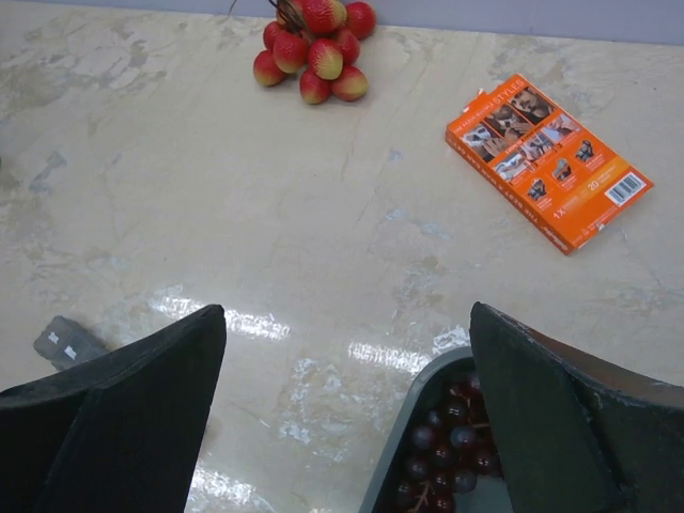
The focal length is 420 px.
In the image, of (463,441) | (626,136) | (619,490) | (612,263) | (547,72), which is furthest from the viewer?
(547,72)

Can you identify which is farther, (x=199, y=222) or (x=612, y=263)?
(x=199, y=222)

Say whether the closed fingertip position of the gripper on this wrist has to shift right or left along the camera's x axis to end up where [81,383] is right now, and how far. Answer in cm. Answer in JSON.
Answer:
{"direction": "left", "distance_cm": 4.9}

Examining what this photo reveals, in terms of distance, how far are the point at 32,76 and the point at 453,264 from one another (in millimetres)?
611

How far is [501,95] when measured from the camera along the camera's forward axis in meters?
0.43

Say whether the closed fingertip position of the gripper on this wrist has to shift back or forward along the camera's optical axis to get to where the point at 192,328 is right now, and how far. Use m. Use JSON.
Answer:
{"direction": "back", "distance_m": 0.032}

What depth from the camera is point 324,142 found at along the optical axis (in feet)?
1.55

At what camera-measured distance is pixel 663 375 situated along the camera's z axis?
35.6 centimetres

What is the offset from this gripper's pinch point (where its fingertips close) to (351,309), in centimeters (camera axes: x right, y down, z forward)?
(0.2, 2.7, 26.0)

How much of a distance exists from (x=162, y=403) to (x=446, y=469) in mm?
275

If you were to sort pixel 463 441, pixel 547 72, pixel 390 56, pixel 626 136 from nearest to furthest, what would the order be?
1. pixel 463 441
2. pixel 626 136
3. pixel 547 72
4. pixel 390 56

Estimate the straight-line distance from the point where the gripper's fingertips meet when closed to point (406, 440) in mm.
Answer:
218

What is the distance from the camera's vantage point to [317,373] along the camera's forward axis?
39.4 cm

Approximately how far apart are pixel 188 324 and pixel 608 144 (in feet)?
1.51

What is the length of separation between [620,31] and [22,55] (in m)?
0.76

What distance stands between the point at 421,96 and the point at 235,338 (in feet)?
1.09

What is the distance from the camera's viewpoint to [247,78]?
0.52 m

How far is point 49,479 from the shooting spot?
6.4 centimetres

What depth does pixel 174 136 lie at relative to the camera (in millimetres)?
502

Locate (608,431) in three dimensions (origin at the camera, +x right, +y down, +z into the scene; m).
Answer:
(0.044, 0.029, 0.071)

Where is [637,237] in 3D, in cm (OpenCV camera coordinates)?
(27.3, -2.4, 39.5)

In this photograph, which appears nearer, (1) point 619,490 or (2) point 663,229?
(1) point 619,490

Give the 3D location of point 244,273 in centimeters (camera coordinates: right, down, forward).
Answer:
(-11.0, 1.0, 43.5)

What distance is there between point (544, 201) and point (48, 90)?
630 mm

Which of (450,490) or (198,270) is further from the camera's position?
(198,270)

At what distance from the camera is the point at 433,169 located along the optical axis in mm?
444

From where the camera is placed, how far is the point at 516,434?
0.11 meters
